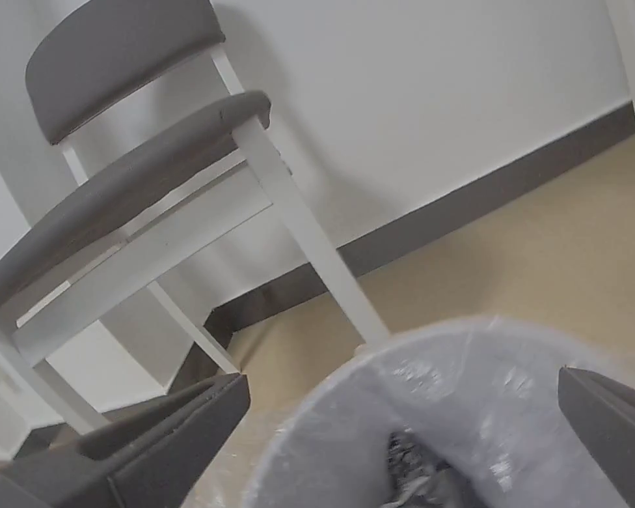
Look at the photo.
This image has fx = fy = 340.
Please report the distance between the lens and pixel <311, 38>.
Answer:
60.2cm
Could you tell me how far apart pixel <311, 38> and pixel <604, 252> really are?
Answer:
68.4cm
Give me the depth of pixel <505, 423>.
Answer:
18.4cm
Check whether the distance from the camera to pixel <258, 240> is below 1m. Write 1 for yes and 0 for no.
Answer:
1
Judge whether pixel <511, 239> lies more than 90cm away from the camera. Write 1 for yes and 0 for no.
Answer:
0
